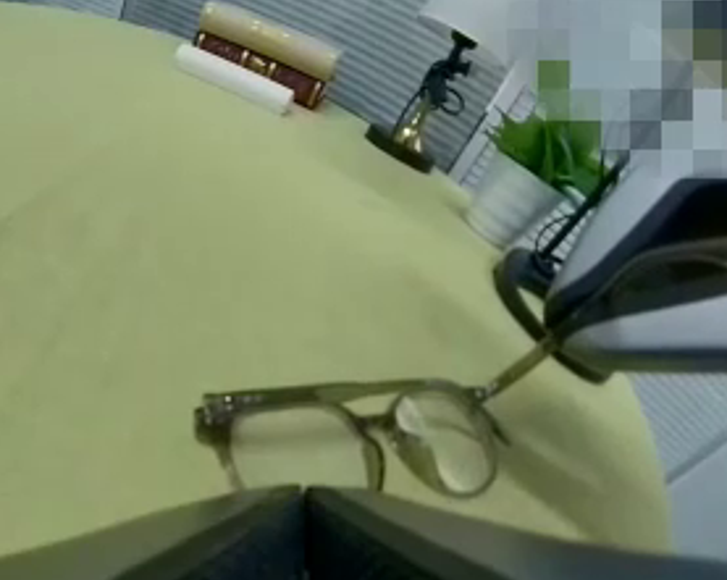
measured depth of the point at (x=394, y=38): 0.801 metres
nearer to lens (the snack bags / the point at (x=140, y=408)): can't see any snack bags
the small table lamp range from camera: 0.496 metres
